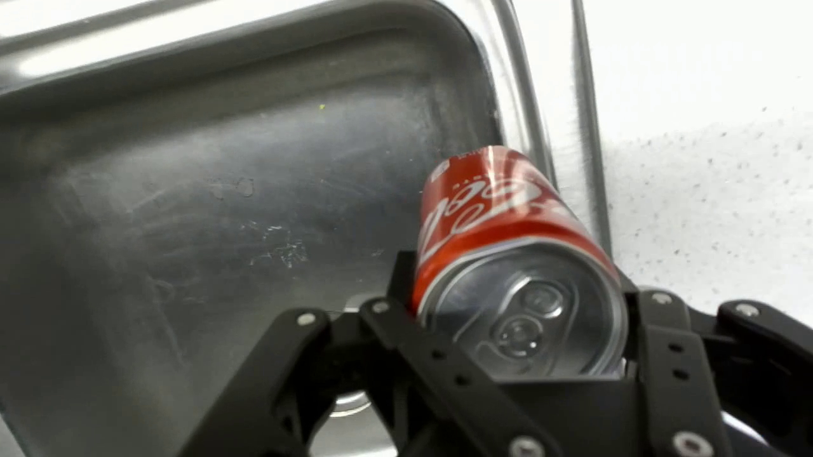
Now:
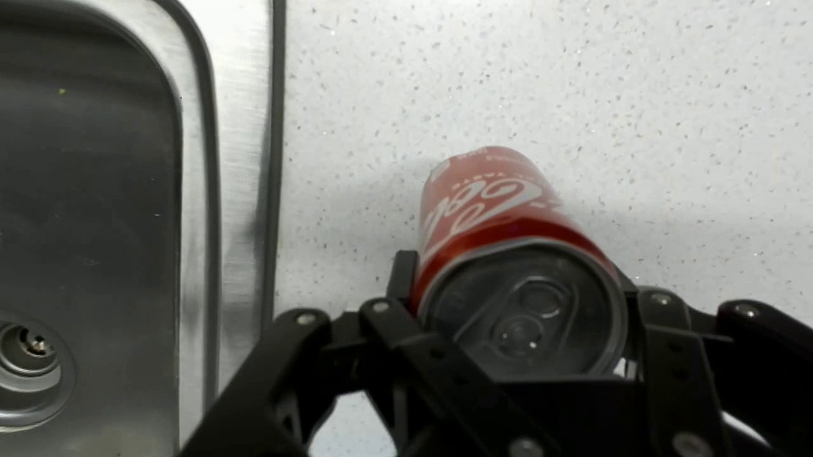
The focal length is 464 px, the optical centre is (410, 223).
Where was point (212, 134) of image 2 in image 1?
[522, 65]
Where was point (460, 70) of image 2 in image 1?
out of view
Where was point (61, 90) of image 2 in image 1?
[321, 105]
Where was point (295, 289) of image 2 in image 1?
[628, 197]
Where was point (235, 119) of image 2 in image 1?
[542, 41]
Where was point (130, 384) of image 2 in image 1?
hidden
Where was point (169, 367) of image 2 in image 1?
hidden
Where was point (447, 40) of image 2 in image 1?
out of view
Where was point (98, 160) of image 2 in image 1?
[363, 157]
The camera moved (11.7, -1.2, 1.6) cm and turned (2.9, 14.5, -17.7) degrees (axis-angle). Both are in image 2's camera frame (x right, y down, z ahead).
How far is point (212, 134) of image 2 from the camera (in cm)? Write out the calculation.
Match in image 1: (522, 65)
Lens distortion: small
Without the rotation = (522, 65) rotated by (-2.9, -14.5, 17.7) degrees = (440, 118)
Shift in x = 440 - 212 = 228 px
Pixels from centre = 440 - 410 = 30 px
Depth = (focal length × move right - pixels from centre × move ahead) / shift = (464 × 11.7 - 30 × 1.6) / 228 = (5428.8 - 48) / 228 = 5380.8 / 228 = 23.6 cm
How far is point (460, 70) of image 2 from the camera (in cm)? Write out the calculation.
Match in image 1: out of view, so can't triangulate
Depth ≈ 24.6 cm
